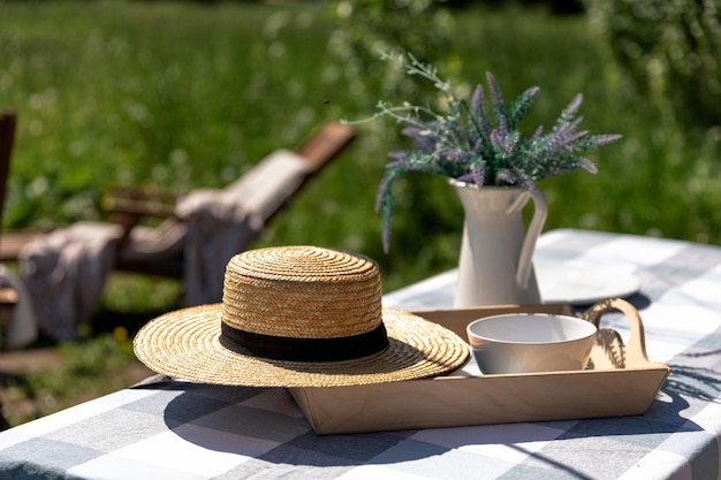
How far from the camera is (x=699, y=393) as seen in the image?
1.88 m

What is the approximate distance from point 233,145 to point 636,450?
20.4 feet

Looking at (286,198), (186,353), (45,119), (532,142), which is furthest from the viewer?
(45,119)

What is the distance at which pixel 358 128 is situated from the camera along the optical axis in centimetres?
639

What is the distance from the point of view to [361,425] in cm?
167

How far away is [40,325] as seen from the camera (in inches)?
200

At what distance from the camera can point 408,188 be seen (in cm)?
619

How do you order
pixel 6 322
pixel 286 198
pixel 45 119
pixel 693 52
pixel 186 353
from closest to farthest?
pixel 186 353 → pixel 6 322 → pixel 286 198 → pixel 693 52 → pixel 45 119

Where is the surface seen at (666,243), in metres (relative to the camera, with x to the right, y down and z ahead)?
(0.90, 0.01, 3.12)

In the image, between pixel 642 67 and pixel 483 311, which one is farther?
pixel 642 67

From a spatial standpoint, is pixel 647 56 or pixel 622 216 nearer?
pixel 622 216

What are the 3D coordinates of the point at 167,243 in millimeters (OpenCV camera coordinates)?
(-926, 17, 5117)

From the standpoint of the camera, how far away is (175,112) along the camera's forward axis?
7.82 m

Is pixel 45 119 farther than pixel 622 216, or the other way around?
pixel 45 119

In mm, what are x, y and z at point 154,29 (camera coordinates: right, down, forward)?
(-2288, -2345, 11859)

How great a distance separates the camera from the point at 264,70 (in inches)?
355

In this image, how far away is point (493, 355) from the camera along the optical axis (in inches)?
72.0

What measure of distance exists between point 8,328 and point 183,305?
1501 mm

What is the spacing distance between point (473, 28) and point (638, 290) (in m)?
9.61

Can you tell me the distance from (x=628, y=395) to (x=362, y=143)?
16.5 ft

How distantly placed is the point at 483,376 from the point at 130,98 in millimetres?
6818

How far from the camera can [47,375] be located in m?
4.41

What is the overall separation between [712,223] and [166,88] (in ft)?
14.2
